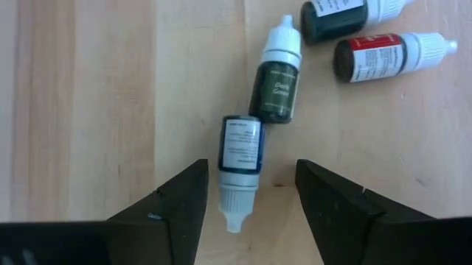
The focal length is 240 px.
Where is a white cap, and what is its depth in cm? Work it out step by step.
Pixel: (282, 48)
Endpoints: (267, 37), (300, 43)
Apparent size = √((300 − 267)² + (43 − 37)²) = 34 px
Physical size ≈ 1.4 cm
Depth = focal length × physical size / apparent size = 240 × 1.4 / 34 = 9.9 cm
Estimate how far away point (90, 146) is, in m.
0.117
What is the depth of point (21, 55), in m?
0.124
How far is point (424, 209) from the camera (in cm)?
10.3
